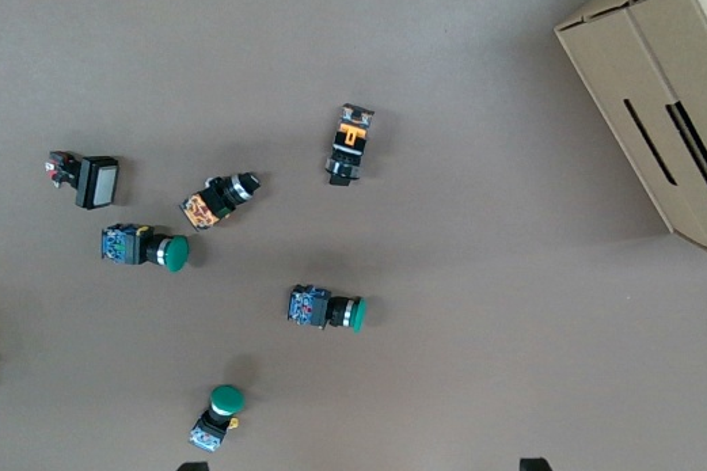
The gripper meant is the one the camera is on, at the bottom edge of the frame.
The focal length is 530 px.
Lateral offset direction of the cardboard box located at x=700, y=54 relative to the TCP: left or right?
right
Forward gap along the tool axis between gripper tips and the cardboard box located at x=700, y=54?
0.134 meters
